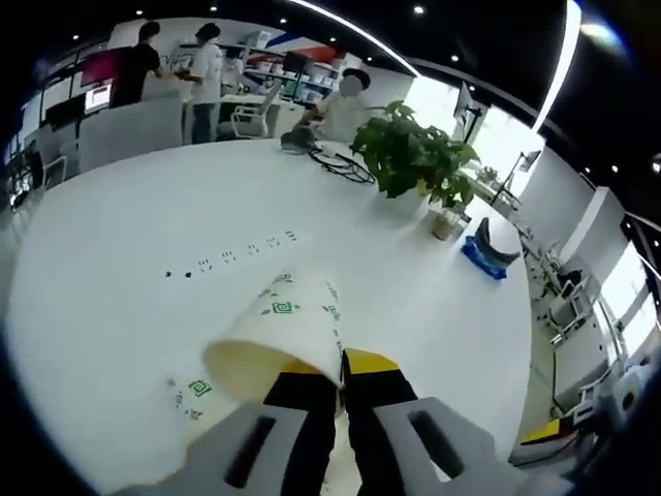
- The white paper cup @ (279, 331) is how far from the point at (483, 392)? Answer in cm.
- Around 38.7 centimetres.
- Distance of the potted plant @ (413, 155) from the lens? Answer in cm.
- Around 45.3 centimetres.
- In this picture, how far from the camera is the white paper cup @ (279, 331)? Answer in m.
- Around 0.086 metres.
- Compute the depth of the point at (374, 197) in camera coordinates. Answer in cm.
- Around 67.1 centimetres.
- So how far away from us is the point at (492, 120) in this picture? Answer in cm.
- Around 350.4 centimetres.
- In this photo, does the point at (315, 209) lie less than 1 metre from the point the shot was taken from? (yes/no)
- Yes.
